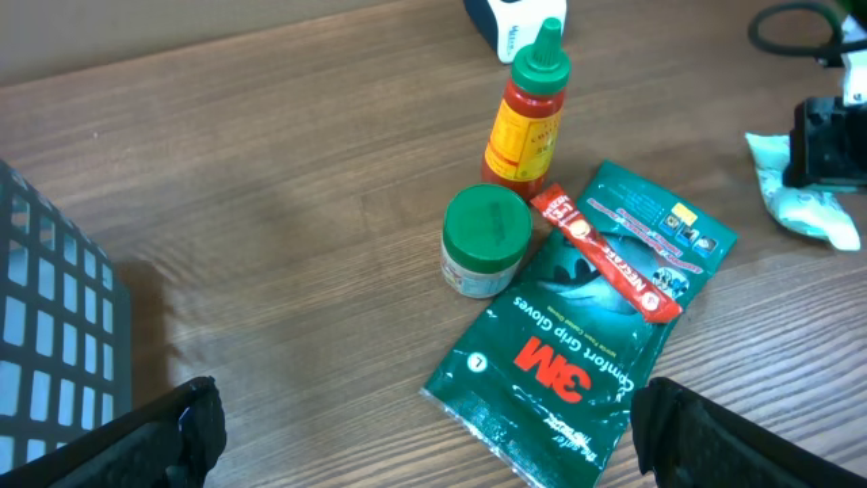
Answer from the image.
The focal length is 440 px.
Someone wants to drag the green lid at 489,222 to the red strip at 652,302. Do they drag it right or left in the picture?

Right.

Relative to the red strip, tell me if the bottle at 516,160 is right or left in the image.

Left.

Is the green lid under 30 millimetres wide? Reply YES or NO.

NO.

In the wrist camera's frame, what's the left/right, up/down and forward/back translation from the green pouch at 537,378 to the bottle at 516,160?

Left by 12 millimetres, up by 174 millimetres and forward by 24 millimetres.

If the robot picked up the green lid and carried it over to the green pouch, would it move up or down in the image?

Down.

